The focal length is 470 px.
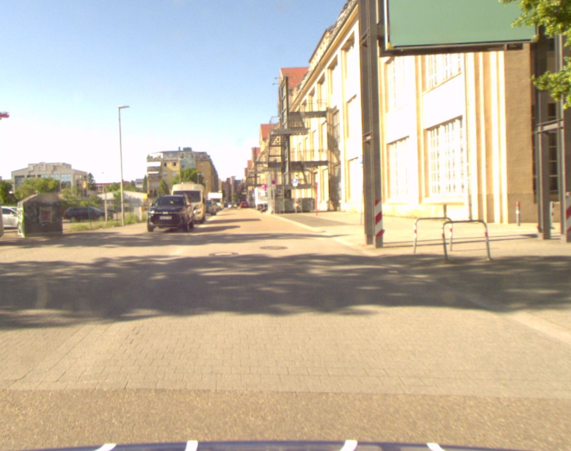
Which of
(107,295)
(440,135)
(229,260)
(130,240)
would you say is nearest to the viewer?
(107,295)

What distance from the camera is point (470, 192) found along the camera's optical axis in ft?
68.6

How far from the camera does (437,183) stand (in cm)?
2565

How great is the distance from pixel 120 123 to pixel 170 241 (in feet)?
39.2

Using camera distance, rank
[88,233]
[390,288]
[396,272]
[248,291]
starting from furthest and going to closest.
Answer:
[88,233] > [396,272] > [390,288] > [248,291]

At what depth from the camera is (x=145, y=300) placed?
7.31m

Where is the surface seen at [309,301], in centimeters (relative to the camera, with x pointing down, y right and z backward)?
(119, 28, -771)

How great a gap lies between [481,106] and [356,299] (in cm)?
1515

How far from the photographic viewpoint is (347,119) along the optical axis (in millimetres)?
43890

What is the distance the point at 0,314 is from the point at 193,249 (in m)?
8.24

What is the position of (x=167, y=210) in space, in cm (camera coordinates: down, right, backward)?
(-65, -524, -1968)

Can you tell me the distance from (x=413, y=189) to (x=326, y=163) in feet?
81.4

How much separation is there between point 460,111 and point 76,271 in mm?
18479

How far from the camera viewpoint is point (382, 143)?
3225 cm

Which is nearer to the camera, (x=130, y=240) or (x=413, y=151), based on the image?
(x=130, y=240)

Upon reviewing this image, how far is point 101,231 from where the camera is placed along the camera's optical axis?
2143 centimetres

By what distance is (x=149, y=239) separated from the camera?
17.1 metres

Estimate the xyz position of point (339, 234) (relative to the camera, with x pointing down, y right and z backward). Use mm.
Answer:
(350, 1871, -19499)

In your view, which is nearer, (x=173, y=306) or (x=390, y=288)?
(x=173, y=306)

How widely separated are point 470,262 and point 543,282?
2256 mm

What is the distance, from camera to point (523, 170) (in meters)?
19.9

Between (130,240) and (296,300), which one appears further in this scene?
(130,240)

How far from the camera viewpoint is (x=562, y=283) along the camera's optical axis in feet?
30.4
